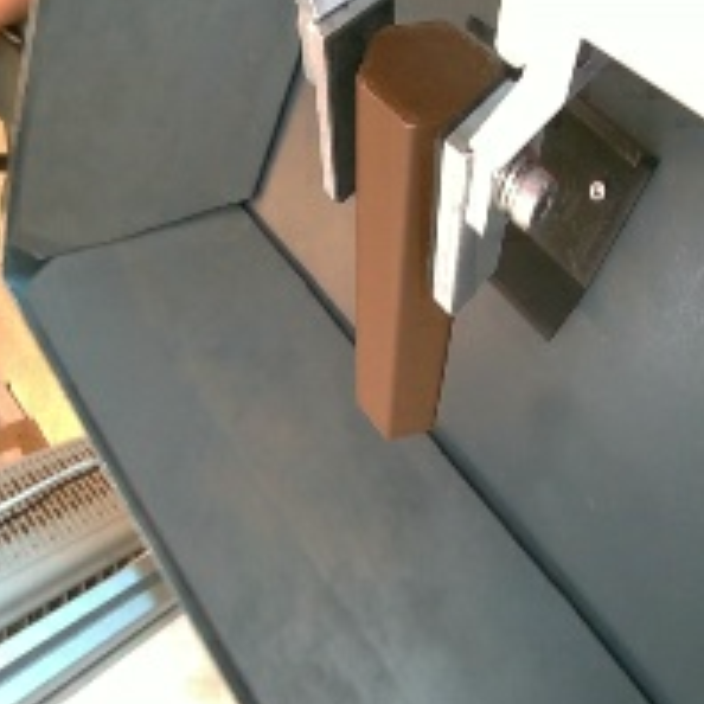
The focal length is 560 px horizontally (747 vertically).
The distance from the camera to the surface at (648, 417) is 36.4 centimeters.
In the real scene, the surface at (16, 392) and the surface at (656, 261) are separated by 269.7 centimeters, point to point.
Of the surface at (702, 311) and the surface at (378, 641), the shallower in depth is the surface at (702, 311).
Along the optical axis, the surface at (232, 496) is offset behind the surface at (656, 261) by 11.4 centimeters.
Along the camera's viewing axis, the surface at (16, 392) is 247.3 centimeters out.
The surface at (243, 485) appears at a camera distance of 46.4 centimeters.
